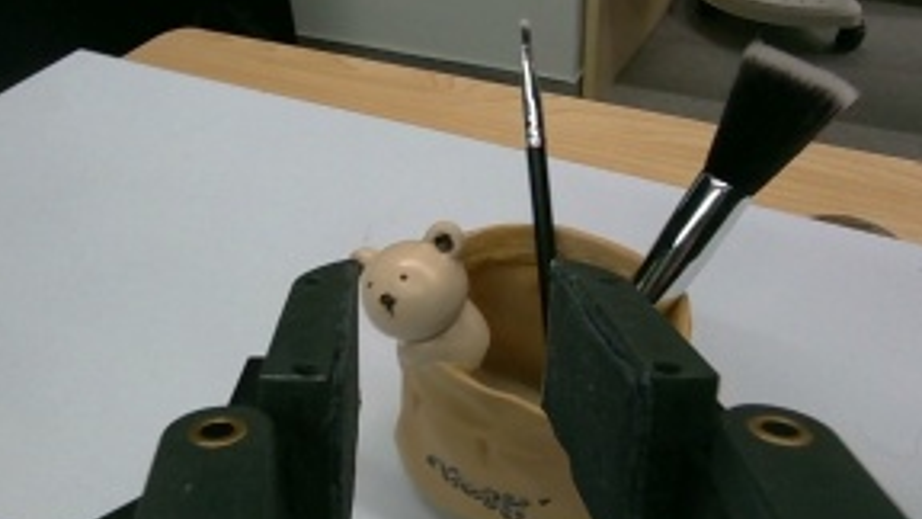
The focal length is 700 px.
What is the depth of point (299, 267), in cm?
33.0
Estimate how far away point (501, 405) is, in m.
0.169
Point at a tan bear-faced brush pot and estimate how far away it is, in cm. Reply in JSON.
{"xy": [485, 459], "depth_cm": 18.5}
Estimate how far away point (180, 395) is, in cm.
28.1
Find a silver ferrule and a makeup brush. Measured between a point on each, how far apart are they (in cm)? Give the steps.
Silver ferrule: pixel (709, 206), depth ~ 17.1 cm
Makeup brush: pixel (785, 100), depth ~ 15.8 cm
Difference across the image ~ 2.6 cm
Depth difference = 17.1 - 15.8 = 1.3 cm
Distance = sqrt(difference across the image**2 + depth difference**2) = sqrt(2.6**2 + 1.3**2) = 2.9 cm
